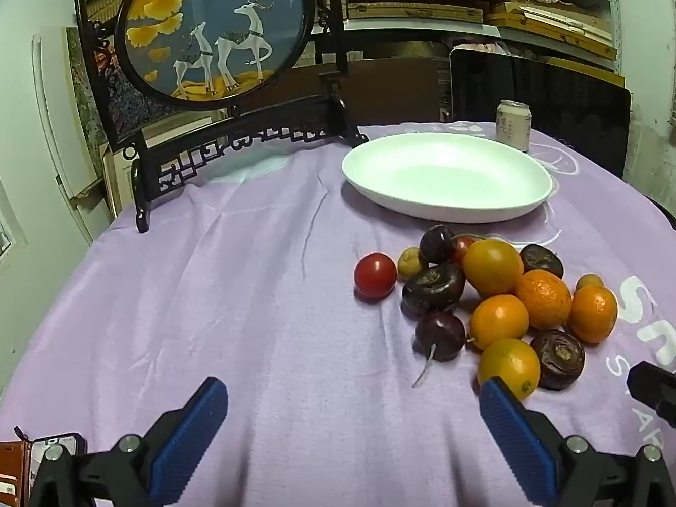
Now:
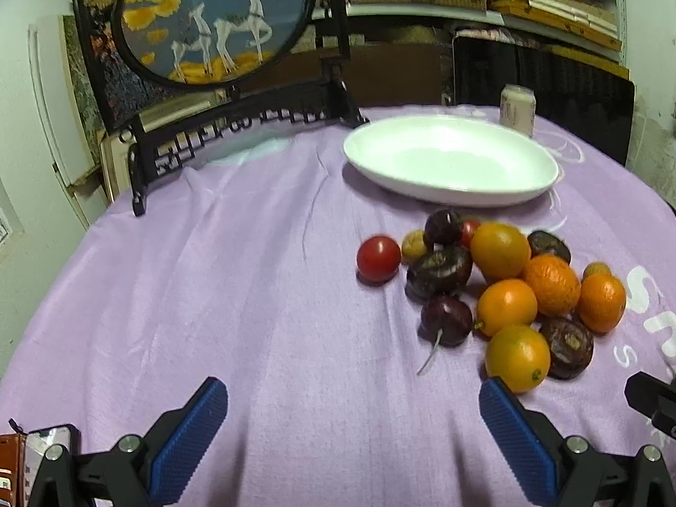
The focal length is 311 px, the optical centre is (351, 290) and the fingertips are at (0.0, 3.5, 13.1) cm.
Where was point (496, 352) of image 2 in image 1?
[487, 365]
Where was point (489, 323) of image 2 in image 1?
[481, 338]
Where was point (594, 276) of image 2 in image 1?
[586, 289]
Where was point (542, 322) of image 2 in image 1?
[533, 335]
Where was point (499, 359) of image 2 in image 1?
[491, 372]
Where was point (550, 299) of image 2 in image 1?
[541, 312]
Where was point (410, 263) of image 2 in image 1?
[405, 280]
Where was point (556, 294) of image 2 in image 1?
[547, 308]
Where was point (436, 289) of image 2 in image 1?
[430, 305]
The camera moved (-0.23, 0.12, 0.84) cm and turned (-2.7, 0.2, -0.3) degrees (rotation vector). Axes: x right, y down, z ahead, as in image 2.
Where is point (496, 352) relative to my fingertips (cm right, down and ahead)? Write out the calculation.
Match in image 1: (487, 365)
Lens distortion: noticeable, but triangulation still works here
Corrected for the turn = (487, 365) rotated by (2.7, -0.2, 0.3) degrees = (484, 350)
Shift in x = 484 - 496 = -12 px
Pixels from centre = 484 - 351 = 133 px
Depth = (focal length * move right - pixels from centre * move ahead) / shift = (311 * (-0.23) - 133 * 0.84) / (-12) = (-71.53 - 111.72) / (-12) = -183.25 / (-12) = 15.3 cm
Right of the camera ~ 7.9 cm
Down from the camera ~ 3.4 cm
From the fingertips = (right, down, depth) - fingertips = (7.9, 3.4, 15.3) - (0.0, 3.5, 13.1) = (7.9, -0.1, 2.2) cm
Would closing now pinch that exact spot? no
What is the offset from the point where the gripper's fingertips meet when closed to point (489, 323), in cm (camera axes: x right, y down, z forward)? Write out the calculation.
Match in image 1: (481, 338)
Lens distortion: too large to triangulate
Depth ~ 16.3 cm
Right of the camera ~ 7.9 cm
Down from the camera ~ 1.9 cm
From the fingertips = (right, down, depth) - fingertips = (7.9, 1.9, 16.3) - (0.0, 3.5, 13.1) = (7.9, -1.6, 3.2) cm
Would closing now pinch that exact spot? no
